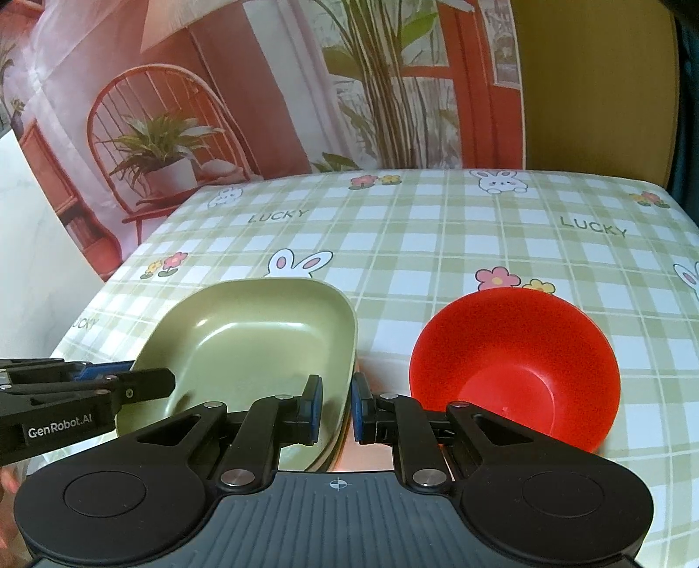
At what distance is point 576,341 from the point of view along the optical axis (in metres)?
0.16

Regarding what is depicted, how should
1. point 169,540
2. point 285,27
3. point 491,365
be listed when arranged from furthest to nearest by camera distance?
point 285,27, point 491,365, point 169,540

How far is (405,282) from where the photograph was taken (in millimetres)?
296

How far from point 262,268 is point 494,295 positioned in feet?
0.85

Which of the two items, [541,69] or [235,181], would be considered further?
[235,181]

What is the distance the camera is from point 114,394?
0.14 m

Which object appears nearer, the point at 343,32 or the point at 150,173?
the point at 343,32

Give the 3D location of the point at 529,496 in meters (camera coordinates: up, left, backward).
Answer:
(-0.035, -0.036, -0.045)

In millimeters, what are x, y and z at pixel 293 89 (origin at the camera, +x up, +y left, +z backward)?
(366, 70, -466)

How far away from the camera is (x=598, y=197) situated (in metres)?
0.32

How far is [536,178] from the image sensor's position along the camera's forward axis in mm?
383

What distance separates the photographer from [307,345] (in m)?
0.19

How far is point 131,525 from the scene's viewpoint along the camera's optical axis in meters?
0.04

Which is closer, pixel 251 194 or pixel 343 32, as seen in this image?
pixel 343 32

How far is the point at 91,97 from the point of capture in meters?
0.46

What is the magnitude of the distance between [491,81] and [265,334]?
47.6cm

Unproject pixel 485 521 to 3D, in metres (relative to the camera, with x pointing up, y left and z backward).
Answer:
(-0.036, -0.025, -0.041)

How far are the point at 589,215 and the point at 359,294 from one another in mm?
306

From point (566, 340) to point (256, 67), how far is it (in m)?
0.57

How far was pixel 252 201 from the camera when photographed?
20.37 inches

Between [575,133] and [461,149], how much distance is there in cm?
20.8

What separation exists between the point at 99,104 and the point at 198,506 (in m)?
0.82

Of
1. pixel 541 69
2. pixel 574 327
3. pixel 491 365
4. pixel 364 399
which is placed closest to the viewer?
pixel 364 399
